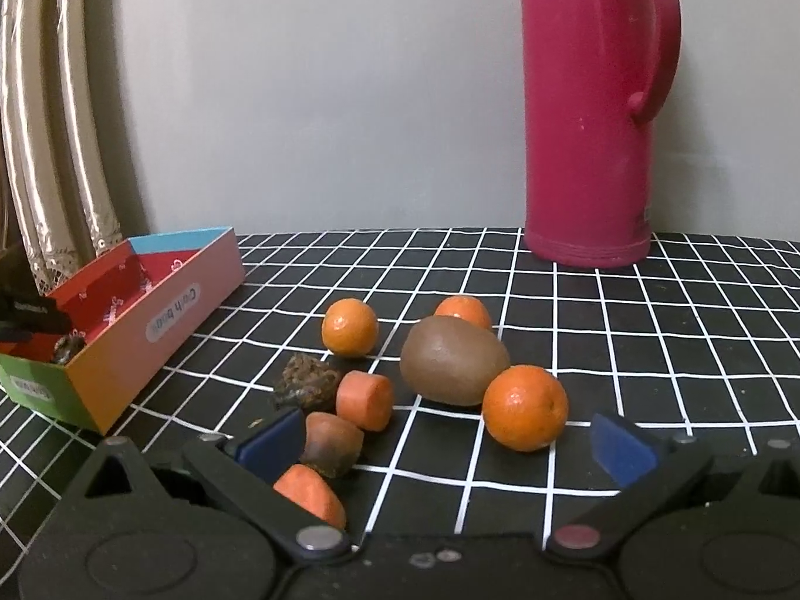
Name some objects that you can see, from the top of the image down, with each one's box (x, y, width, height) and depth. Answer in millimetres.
- orange fruit: [434, 295, 58, 36], 276 mm
- orange fruit: [322, 298, 57, 60], 273 mm
- brown kiwi fruit: [400, 316, 110, 90], 226 mm
- orange fruit: [482, 365, 87, 87], 194 mm
- orange carrot piece: [336, 371, 58, 61], 215 mm
- orange carrot piece: [274, 464, 72, 66], 167 mm

